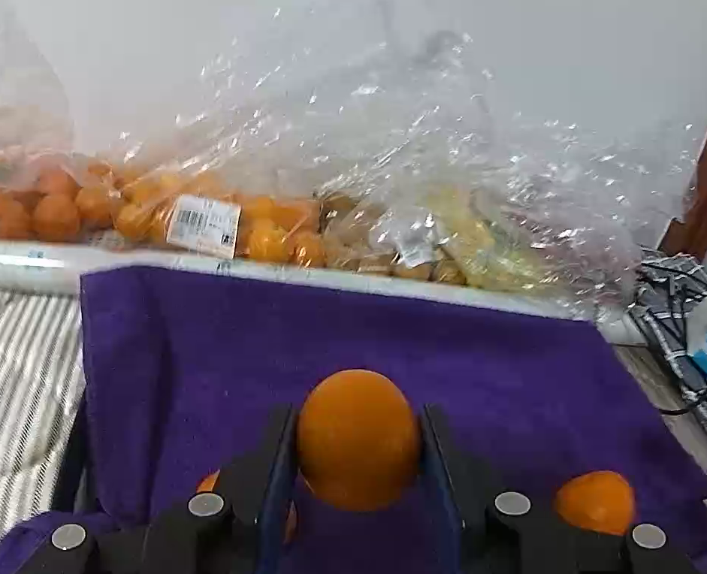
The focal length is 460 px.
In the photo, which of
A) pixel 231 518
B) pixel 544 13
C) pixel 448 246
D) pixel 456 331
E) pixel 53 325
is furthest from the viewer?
pixel 544 13

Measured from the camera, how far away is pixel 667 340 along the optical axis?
35.3cm

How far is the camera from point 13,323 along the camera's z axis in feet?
0.765

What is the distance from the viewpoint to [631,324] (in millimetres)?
364

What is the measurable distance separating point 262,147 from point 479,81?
20.7 cm

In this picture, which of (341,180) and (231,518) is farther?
(341,180)

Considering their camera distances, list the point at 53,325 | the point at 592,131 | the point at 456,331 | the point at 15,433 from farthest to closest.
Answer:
the point at 592,131 → the point at 456,331 → the point at 53,325 → the point at 15,433

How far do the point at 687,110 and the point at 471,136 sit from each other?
38.7 centimetres

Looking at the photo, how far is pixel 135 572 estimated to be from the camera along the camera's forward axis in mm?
63

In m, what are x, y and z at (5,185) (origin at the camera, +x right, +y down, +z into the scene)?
(-0.271, -0.081, 0.278)

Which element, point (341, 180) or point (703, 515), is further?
point (341, 180)

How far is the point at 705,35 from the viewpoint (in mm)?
404

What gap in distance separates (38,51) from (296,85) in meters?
0.236

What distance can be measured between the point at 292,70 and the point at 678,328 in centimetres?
41.4

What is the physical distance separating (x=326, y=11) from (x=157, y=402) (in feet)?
0.875

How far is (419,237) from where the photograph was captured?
34.2 centimetres

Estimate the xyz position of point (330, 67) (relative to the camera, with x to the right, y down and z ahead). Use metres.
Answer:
(-0.018, -0.167, 0.323)

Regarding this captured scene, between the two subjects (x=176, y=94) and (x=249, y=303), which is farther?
(x=176, y=94)

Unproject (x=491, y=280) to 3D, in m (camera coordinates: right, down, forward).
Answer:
(0.104, -0.005, 0.338)

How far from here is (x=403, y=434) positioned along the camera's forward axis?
106 mm

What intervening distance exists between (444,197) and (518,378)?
0.494 ft

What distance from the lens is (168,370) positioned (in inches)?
9.03

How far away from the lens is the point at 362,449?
0.332 feet
